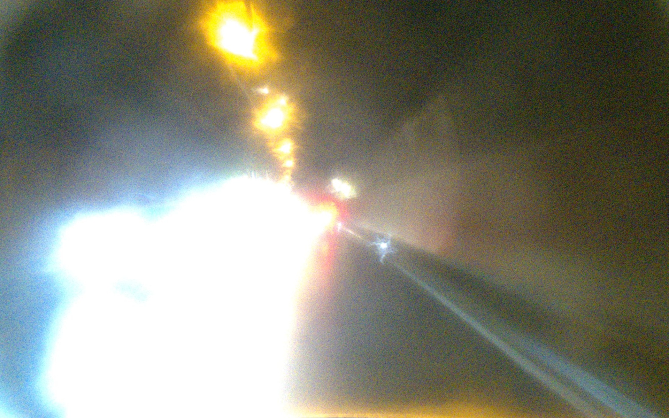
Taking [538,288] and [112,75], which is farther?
[112,75]

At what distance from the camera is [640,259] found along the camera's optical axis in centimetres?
654

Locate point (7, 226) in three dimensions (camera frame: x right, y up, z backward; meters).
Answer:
(-6.95, -0.41, -11.76)

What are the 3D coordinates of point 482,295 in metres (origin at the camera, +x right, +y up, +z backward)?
(2.31, -1.38, -9.10)

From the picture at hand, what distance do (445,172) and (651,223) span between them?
10679mm

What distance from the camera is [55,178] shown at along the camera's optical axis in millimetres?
13903

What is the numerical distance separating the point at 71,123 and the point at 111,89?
4.86 feet

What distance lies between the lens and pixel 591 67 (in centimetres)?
774

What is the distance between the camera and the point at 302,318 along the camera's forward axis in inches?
321

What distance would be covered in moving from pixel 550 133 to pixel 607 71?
6.40 feet

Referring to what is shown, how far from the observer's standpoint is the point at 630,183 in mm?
6940

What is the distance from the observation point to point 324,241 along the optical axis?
94.8ft

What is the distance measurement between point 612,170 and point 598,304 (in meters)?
1.69

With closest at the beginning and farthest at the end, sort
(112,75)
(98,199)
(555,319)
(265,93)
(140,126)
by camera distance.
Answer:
(555,319) → (112,75) → (98,199) → (265,93) → (140,126)

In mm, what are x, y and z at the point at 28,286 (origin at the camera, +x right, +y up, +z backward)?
(-5483, -1361, -9908)

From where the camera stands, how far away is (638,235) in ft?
21.9

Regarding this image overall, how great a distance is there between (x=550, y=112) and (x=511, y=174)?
2.29 metres

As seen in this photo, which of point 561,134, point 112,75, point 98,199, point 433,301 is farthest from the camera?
point 98,199

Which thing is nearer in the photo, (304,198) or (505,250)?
(505,250)

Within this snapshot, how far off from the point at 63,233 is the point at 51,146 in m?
2.13

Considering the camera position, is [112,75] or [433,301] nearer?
[433,301]

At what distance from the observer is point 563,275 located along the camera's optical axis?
334 inches

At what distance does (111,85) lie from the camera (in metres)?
15.5
